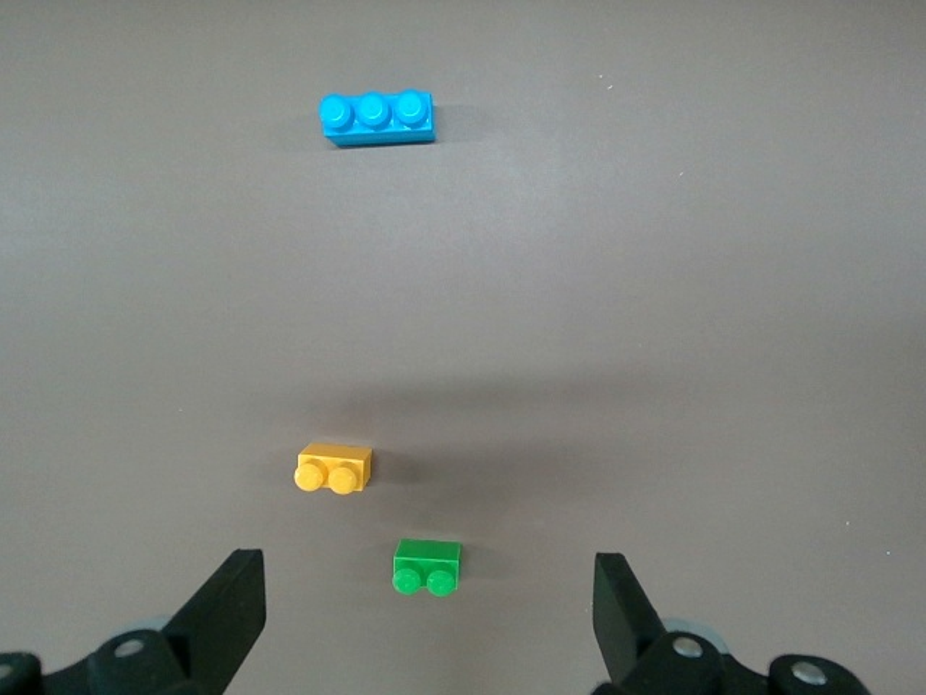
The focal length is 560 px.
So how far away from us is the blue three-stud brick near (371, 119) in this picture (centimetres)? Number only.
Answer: 46.0
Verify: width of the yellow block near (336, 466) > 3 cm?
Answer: Yes.
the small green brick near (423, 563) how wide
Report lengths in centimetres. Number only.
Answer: 6.2
